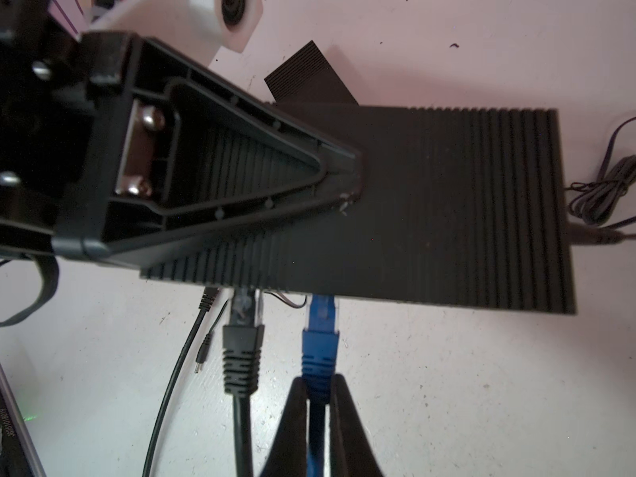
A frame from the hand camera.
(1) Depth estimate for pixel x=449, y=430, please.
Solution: about 19.0 cm
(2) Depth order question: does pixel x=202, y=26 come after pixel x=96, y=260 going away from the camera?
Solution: yes
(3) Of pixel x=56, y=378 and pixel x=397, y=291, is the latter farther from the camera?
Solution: no
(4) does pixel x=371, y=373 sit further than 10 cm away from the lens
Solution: yes
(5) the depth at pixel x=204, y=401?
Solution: about 25.9 cm
